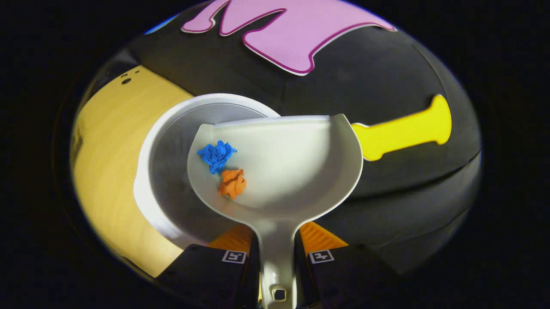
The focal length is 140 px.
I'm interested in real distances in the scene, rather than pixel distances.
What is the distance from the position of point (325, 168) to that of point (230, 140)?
5.23 inches

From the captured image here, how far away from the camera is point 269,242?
0.092m

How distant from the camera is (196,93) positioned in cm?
26.9

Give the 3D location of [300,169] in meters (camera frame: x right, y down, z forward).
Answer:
(0.032, 0.016, 0.170)

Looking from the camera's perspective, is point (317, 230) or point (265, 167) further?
point (265, 167)

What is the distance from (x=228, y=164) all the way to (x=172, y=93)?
0.274 metres

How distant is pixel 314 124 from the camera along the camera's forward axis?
0.178m

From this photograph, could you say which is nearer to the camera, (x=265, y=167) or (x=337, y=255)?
(x=337, y=255)

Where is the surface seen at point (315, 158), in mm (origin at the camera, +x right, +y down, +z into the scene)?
(51, 1, 172)

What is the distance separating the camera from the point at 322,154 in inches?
6.76

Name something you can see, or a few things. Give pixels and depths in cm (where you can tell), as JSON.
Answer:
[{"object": "round white ribbed garbage bin", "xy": [150, 171]}, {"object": "white plastic dustpan", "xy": [292, 171], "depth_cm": 17.0}]

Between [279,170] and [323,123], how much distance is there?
96 mm

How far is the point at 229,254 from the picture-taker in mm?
63

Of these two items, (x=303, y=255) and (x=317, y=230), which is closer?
(x=303, y=255)

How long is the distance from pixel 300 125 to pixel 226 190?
0.438 ft

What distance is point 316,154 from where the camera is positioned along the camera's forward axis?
0.565ft

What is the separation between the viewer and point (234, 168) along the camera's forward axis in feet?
0.568

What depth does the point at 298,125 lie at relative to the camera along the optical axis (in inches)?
7.04
